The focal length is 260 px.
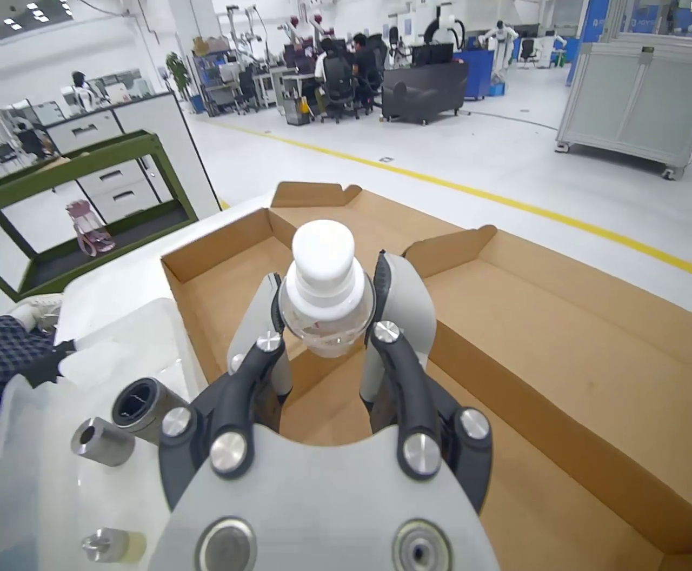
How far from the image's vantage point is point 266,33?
534.4cm

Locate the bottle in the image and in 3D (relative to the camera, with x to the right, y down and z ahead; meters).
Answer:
(324, 292), at (-0.004, 0.006, 0.086)

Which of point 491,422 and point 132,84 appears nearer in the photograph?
point 491,422

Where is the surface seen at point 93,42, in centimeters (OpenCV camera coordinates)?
(-465.0, -447.0, 437.7)

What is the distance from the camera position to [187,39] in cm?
500.0

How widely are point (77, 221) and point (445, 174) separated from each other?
2.357m

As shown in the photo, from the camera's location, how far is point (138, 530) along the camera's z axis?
0.730 feet

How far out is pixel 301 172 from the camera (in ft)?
8.577

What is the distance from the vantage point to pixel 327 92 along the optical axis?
397.7cm

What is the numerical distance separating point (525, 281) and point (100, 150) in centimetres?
112.9

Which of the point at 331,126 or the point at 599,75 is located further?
the point at 331,126

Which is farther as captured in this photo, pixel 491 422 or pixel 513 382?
pixel 491 422

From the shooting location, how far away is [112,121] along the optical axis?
4.670 feet

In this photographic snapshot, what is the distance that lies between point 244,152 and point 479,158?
2.879 meters

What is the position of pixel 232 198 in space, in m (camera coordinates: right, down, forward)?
(-0.949, -0.689, 2.331)

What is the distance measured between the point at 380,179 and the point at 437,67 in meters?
2.219

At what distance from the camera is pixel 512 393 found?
222 mm

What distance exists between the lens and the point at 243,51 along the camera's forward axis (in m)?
5.283
